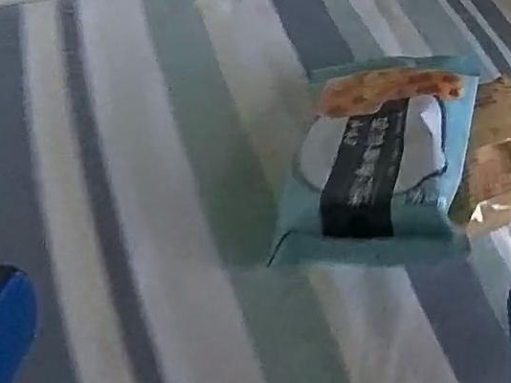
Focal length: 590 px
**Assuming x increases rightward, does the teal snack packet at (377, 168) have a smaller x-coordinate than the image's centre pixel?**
no

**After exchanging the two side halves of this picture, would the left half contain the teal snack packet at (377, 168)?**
yes

